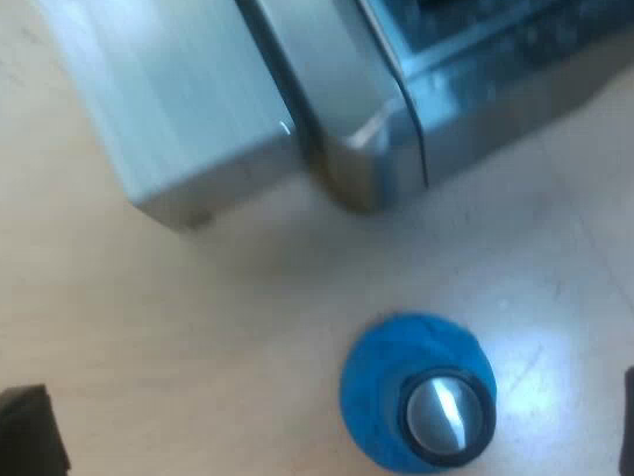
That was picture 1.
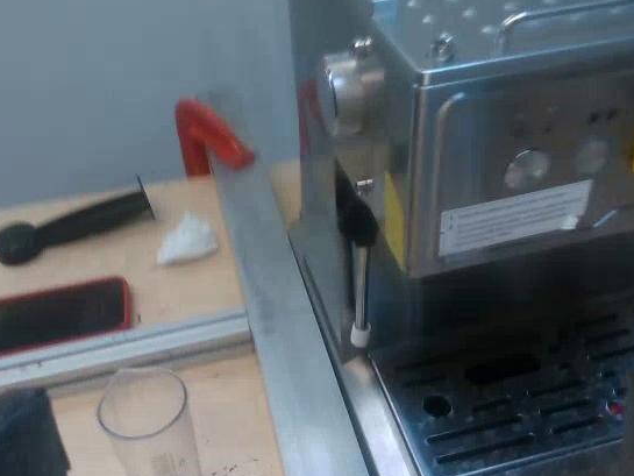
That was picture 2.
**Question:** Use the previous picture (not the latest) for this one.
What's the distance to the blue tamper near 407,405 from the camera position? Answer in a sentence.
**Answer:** Measured from the camera, the blue tamper near 407,405 is 14.5 cm away.

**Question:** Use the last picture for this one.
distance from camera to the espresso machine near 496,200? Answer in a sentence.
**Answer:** The distance between the camera and the espresso machine near 496,200 comes out to 30.3 cm.

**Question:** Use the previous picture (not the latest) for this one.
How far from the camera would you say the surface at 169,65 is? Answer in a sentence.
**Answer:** Seen from the camera, the surface at 169,65 lies at a depth of 16.9 cm.

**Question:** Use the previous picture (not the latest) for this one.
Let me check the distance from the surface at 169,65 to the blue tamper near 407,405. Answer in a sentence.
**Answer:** The vector from the surface at 169,65 to the blue tamper near 407,405 has a length of 9.5 cm.

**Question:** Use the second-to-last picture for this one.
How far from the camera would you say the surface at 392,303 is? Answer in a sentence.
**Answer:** The z-distance from the camera to the surface at 392,303 is 21.8 cm.

